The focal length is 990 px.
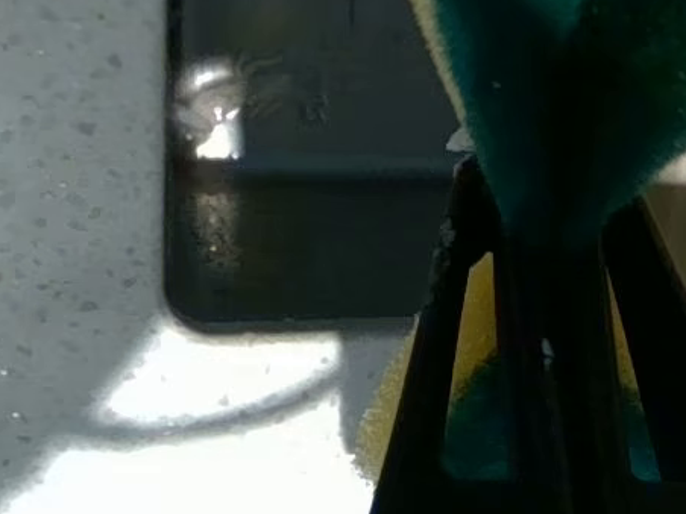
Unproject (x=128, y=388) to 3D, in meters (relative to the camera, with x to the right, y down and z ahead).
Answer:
(-0.060, 0.037, 0.289)

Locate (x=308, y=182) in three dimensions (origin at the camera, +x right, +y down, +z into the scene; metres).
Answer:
(-0.010, -0.022, 0.292)

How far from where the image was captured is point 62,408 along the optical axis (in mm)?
287

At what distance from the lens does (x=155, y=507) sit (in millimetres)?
298

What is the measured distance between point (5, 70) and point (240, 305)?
0.293 feet

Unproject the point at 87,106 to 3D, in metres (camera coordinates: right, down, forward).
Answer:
(-0.068, -0.041, 0.272)

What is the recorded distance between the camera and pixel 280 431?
301mm

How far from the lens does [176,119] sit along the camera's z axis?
0.280 meters

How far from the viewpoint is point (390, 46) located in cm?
29.4

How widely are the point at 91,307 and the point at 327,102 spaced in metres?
0.088

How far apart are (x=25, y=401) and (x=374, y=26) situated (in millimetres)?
145

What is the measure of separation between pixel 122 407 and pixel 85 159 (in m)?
0.071

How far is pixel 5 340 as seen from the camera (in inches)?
11.00

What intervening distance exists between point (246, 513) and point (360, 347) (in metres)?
0.060

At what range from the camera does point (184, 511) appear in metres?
0.300

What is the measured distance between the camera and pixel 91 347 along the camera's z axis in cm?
28.5

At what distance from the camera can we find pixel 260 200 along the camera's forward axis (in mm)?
289
